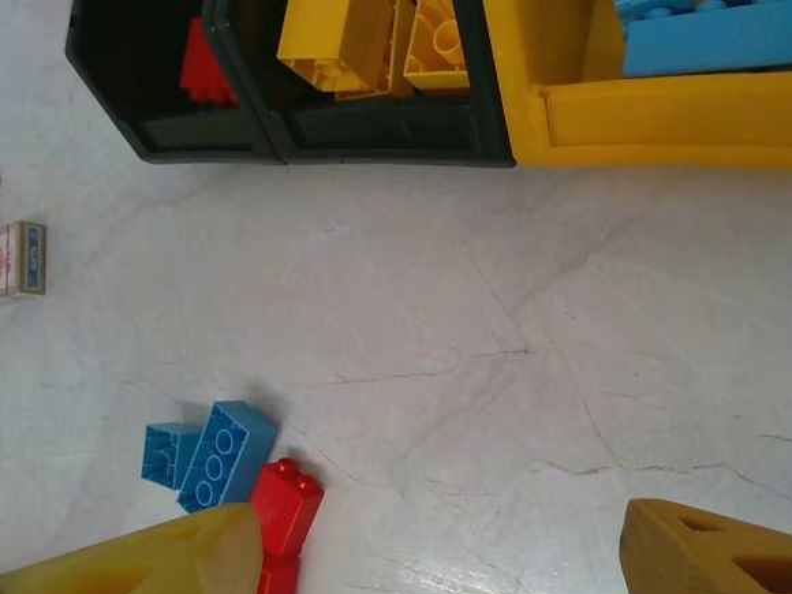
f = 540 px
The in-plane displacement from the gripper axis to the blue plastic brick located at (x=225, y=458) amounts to 11.2 centimetres left and 11.5 centimetres down.
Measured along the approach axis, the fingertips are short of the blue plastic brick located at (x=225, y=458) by 15.8 centimetres.
